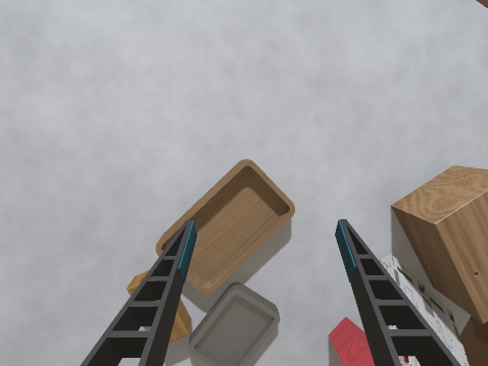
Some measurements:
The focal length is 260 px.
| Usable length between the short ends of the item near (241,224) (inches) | 5 |
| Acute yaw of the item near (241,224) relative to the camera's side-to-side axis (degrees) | 44 |
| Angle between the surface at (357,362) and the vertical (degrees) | 0 |
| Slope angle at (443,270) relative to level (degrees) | 90 |
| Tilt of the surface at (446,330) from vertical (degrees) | 34 |
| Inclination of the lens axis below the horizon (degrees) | 79 |
